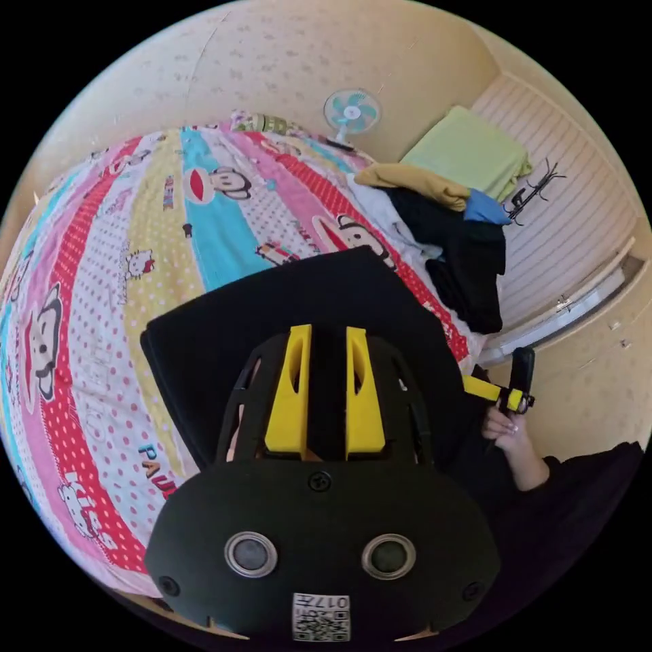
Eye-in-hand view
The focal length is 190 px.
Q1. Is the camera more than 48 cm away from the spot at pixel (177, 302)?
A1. No.

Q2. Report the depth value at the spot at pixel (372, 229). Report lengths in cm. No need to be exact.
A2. 49 cm.

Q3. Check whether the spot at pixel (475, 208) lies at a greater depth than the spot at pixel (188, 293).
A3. Yes.

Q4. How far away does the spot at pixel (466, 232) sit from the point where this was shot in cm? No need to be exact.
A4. 47 cm.

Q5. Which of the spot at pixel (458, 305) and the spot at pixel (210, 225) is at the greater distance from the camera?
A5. The spot at pixel (458, 305).

